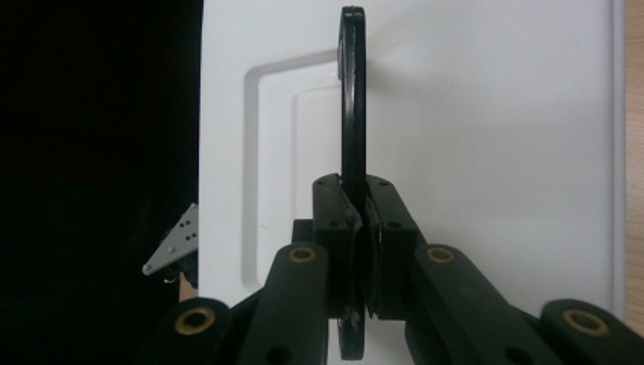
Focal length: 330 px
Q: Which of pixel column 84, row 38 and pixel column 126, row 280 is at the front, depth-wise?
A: pixel column 84, row 38
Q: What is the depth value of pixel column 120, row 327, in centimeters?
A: 114.7 cm
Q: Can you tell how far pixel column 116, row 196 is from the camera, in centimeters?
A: 110.4 cm
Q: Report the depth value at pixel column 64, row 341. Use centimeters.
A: 103.0 cm
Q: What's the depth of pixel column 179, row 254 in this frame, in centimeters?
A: 34.9 cm
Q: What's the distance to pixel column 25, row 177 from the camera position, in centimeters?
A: 92.3 cm
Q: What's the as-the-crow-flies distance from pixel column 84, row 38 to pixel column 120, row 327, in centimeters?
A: 95.8 cm
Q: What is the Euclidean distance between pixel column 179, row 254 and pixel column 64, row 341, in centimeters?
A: 103.6 cm
